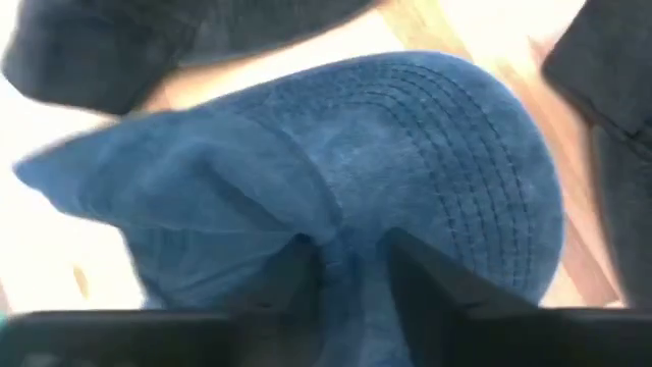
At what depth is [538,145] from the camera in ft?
0.377

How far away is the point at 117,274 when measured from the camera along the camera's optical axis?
174mm

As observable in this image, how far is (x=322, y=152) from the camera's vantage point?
0.110 m

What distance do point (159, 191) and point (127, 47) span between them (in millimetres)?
89

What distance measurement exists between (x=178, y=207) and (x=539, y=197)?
12.4cm

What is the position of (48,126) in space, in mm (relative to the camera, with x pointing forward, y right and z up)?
(186, -157, 33)

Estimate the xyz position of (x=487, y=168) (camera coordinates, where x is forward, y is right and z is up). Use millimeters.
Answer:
(112, 56, 6)

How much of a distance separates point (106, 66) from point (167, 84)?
28mm

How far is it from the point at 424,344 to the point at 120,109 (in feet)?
0.562

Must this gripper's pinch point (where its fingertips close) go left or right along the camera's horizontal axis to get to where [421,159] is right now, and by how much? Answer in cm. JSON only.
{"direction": "right", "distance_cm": 2.2}

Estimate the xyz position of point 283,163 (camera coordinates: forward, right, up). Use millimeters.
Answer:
(108, -13, 7)

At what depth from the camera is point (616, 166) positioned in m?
0.132

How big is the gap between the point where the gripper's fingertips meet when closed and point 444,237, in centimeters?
3.1

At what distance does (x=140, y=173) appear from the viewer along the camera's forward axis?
11.1 cm

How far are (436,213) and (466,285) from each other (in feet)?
0.152

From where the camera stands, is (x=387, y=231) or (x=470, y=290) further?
(x=387, y=231)

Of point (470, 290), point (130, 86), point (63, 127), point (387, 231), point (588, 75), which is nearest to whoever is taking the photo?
point (470, 290)

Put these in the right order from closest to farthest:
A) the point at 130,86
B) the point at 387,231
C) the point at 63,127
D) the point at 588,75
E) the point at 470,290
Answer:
the point at 470,290
the point at 387,231
the point at 588,75
the point at 130,86
the point at 63,127

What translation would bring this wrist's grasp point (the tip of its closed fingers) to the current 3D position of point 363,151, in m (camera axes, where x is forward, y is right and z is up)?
(0.001, 0.002, 0.030)

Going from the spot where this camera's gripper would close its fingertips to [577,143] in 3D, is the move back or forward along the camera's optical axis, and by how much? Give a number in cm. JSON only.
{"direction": "forward", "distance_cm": 3.2}

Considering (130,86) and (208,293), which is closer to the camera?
(208,293)

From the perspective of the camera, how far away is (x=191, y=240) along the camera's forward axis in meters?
0.114

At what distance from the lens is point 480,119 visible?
0.115 meters

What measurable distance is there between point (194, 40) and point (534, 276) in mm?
183

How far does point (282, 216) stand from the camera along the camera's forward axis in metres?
0.107

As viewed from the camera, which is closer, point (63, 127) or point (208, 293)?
point (208, 293)

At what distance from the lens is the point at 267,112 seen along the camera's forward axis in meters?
0.119
